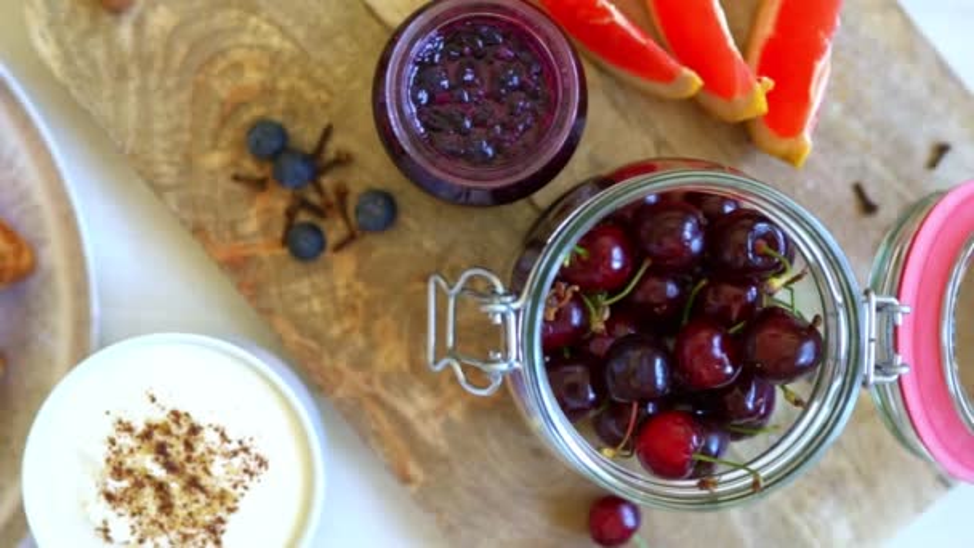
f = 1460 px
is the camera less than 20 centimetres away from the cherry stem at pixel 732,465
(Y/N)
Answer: N
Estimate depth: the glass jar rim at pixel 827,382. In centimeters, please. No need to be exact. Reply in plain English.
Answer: I'd say 44 centimetres.
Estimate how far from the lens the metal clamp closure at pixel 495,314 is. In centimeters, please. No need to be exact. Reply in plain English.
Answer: 44 centimetres from the camera.
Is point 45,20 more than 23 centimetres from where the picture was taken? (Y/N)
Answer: Y
